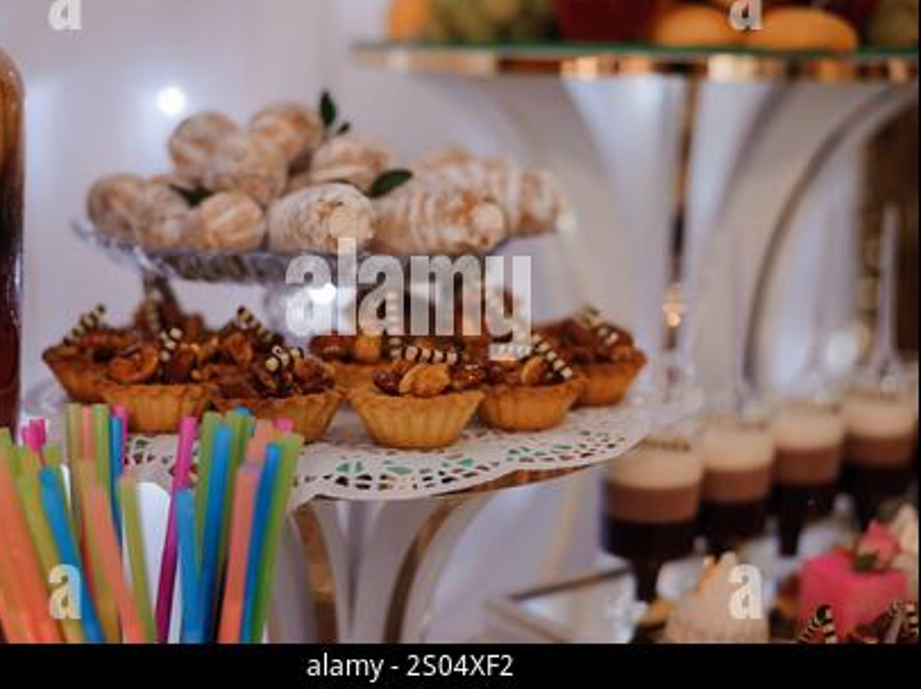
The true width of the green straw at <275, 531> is 0.7 cm.
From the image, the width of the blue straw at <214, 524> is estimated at 0.7 cm.
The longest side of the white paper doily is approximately 29.9 cm.
